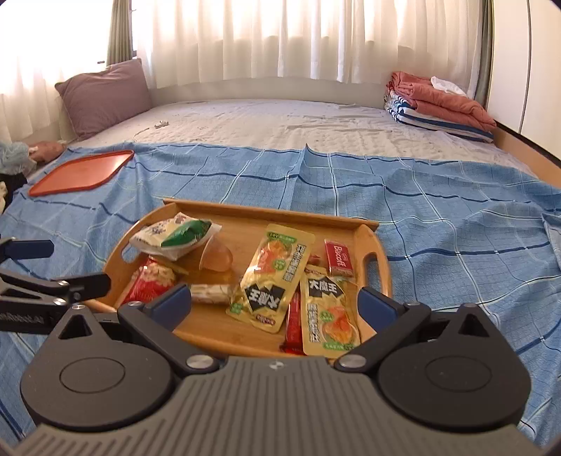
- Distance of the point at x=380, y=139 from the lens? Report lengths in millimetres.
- 856 millimetres
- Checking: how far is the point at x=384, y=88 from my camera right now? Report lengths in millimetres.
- 1316 millimetres
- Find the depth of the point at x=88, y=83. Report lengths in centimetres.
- 97.5 centimetres
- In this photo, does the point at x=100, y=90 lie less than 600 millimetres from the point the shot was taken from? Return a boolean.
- false
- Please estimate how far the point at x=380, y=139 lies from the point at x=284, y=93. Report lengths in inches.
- 31.9 inches
